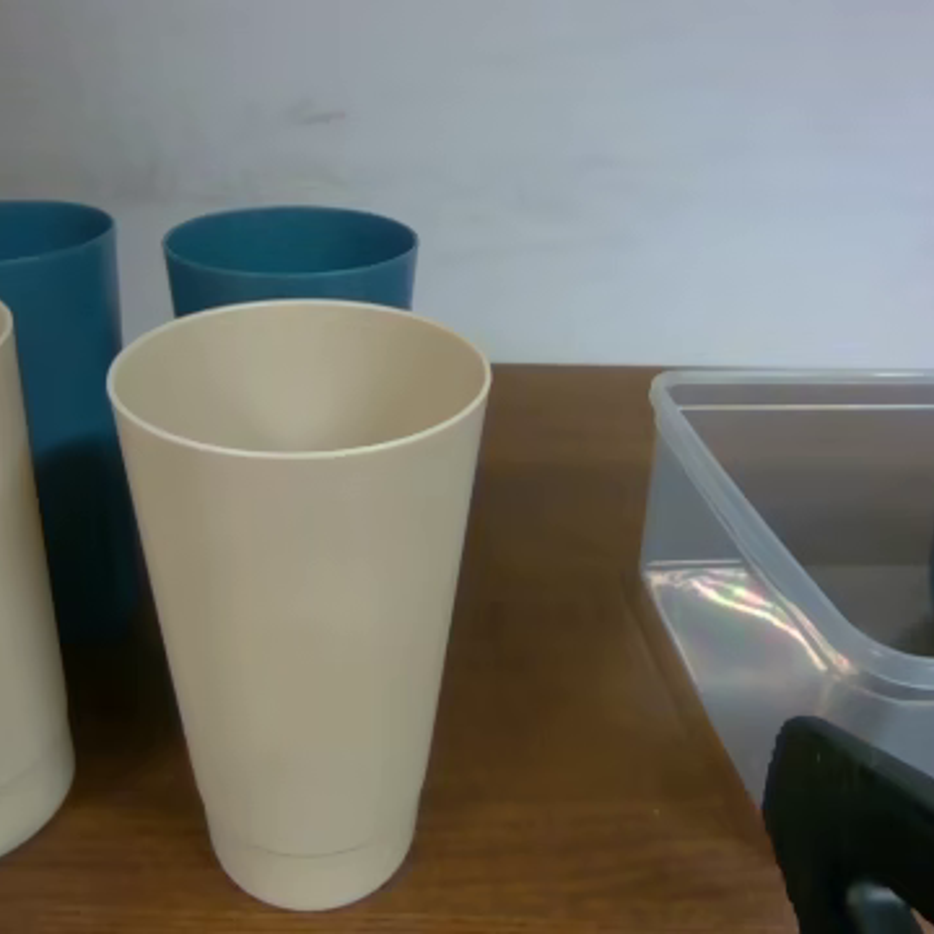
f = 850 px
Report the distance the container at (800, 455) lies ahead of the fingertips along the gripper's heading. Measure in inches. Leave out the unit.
11.0
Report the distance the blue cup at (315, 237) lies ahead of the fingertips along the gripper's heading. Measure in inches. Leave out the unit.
10.6
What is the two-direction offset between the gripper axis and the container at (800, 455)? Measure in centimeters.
right by 19.6, down by 9.2
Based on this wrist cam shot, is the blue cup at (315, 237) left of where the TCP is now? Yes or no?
Yes
